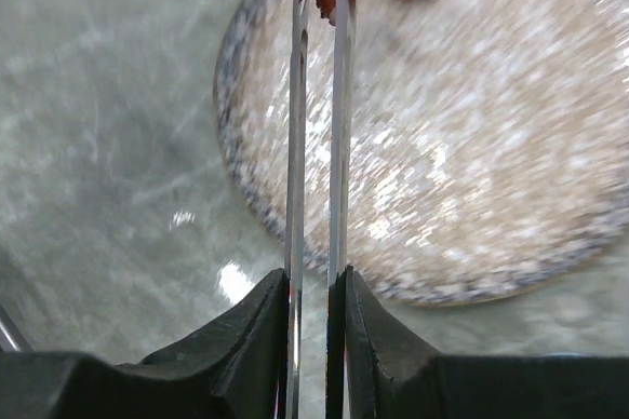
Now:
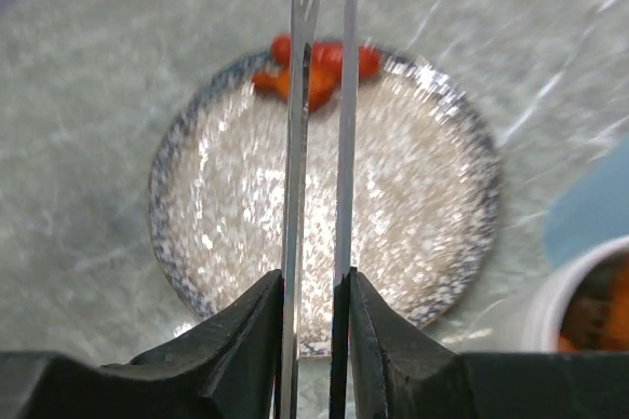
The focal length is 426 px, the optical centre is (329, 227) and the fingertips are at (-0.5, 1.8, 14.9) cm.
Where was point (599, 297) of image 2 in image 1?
out of view
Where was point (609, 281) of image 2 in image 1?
out of view
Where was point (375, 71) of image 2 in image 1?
out of view
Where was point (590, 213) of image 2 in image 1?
out of view
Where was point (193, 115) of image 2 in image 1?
[260, 1]
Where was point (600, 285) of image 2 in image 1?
out of view
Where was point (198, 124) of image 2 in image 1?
[268, 13]
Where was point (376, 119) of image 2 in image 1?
out of view
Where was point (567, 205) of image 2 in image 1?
out of view
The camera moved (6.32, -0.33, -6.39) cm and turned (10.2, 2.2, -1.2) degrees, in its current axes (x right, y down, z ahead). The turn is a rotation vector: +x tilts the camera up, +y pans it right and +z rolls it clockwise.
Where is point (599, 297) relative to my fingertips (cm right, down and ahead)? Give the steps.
Match in image 1: out of view, so can't triangulate
Depth by eye ~ 20.5 cm
Right of the camera ~ 13.2 cm
Down from the camera ~ 3.4 cm
From the fingertips = (right, down, depth) - fingertips = (13.2, 3.4, 20.5) - (-0.5, 1.8, 14.9) = (13.7, 1.6, 5.6) cm
Between the fingers? no
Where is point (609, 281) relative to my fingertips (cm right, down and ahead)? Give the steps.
Match in image 1: out of view, so can't triangulate
Depth by eye ~ 20.1 cm
Right of the camera ~ 13.4 cm
Down from the camera ~ 2.6 cm
From the fingertips = (right, down, depth) - fingertips = (13.4, 2.6, 20.1) - (-0.5, 1.8, 14.9) = (13.9, 0.8, 5.2) cm
Between the fingers? no
